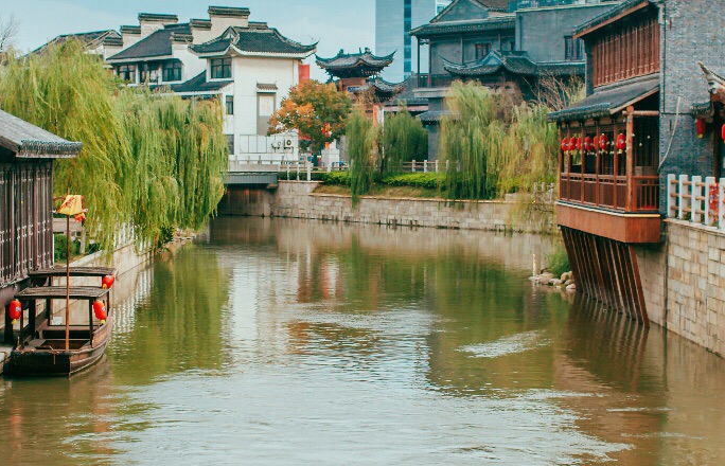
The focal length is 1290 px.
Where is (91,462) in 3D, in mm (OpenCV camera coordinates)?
(-3326, 2819, 15873)

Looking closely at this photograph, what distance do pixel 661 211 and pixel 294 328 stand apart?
836 centimetres

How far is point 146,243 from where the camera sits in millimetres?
39914

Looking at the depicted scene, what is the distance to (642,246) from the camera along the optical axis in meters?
28.5

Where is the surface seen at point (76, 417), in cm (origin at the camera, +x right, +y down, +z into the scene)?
(-409, 265, 1852)

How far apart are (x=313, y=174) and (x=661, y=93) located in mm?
41767

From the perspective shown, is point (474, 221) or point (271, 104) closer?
point (474, 221)

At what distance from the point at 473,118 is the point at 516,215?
43.2 ft

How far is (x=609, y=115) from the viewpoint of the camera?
1112 inches

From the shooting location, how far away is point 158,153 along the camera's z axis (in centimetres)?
3886

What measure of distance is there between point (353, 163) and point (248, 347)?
37818mm

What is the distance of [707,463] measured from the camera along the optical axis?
16.1 m

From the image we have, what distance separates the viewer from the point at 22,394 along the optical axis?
65.8 ft

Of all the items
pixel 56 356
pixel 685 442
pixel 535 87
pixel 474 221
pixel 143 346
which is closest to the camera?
pixel 685 442

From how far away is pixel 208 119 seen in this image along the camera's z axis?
5219 cm

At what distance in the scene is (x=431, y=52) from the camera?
7473 cm

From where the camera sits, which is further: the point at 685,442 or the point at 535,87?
the point at 535,87

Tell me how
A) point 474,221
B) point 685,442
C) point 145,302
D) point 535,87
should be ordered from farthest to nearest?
1. point 535,87
2. point 474,221
3. point 145,302
4. point 685,442

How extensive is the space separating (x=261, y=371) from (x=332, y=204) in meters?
42.4

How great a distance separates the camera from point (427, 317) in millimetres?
30004

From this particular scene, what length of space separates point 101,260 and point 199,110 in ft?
62.4

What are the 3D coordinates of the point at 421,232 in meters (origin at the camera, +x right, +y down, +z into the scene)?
(2.56, -0.02, 56.19)

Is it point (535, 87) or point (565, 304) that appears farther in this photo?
point (535, 87)
